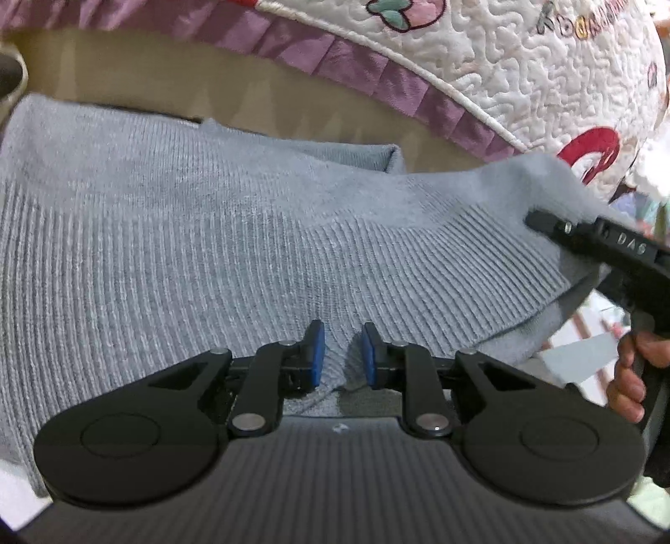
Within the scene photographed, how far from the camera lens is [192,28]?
18.7 cm

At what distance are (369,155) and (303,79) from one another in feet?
0.336

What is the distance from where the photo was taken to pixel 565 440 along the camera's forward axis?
0.046 m

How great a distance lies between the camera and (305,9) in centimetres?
20.4

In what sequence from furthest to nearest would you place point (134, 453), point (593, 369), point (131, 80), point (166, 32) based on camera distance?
point (593, 369), point (131, 80), point (166, 32), point (134, 453)

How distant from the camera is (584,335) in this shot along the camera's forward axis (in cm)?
41.5

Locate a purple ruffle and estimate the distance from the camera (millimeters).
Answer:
(369, 71), 264 millimeters

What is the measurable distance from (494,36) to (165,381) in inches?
15.24

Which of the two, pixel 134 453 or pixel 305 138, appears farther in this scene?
pixel 305 138

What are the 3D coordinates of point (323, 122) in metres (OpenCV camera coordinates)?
(-0.016, -0.150, 0.310)

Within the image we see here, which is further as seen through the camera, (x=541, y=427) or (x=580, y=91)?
(x=580, y=91)

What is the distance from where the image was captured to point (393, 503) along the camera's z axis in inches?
1.62

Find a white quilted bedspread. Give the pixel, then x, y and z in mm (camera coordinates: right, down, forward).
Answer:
[524,80], at (223, -222, 281)

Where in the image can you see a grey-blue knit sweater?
[210,234]

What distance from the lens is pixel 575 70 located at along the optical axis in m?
0.271

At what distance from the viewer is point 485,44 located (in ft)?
0.814

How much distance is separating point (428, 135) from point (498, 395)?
338 mm

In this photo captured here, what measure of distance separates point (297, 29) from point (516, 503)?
315 mm

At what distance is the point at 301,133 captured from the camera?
31.6 centimetres

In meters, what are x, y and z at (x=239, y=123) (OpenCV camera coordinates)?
(-0.102, -0.144, 0.290)
